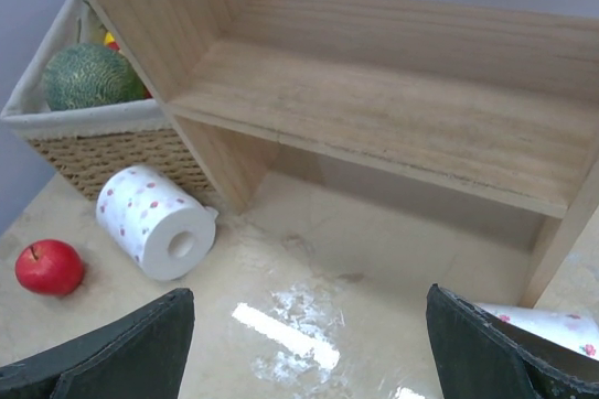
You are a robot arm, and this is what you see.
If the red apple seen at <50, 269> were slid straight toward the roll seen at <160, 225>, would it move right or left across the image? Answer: right
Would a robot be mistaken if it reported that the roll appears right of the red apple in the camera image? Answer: no
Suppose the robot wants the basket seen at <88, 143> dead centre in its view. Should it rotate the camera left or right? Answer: left
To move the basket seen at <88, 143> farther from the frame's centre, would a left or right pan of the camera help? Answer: right
